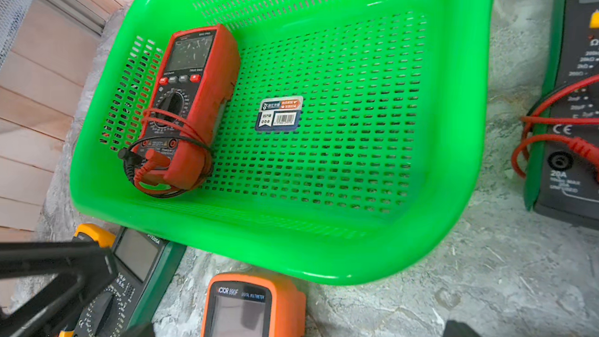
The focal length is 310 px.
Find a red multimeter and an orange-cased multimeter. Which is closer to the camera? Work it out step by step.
Red multimeter: at (169, 156), depth: about 30.3 cm
Orange-cased multimeter: at (255, 304), depth: about 21.8 cm
Compare the depths: 21.8 < 30.3
Closer: orange-cased multimeter
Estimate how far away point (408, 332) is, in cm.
20.6
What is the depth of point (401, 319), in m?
0.211
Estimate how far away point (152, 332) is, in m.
0.090
